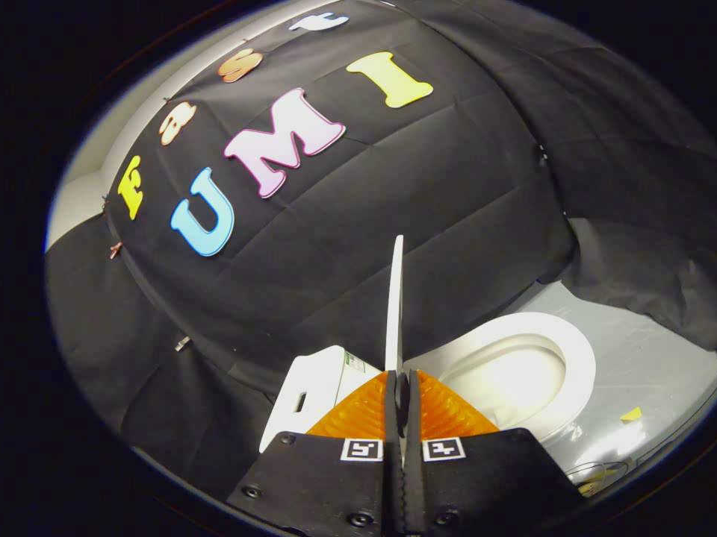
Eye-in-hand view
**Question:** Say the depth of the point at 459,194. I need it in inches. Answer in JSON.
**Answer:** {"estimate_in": 26.7}

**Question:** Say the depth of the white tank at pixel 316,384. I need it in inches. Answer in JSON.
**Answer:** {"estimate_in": 18.7}

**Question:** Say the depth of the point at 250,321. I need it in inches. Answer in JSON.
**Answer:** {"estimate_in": 39.3}

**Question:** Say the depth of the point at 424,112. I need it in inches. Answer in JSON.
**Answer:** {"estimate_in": 22.7}

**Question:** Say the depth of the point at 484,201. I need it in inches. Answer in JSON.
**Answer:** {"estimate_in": 26.6}

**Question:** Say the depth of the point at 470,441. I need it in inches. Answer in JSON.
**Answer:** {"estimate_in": 2.2}

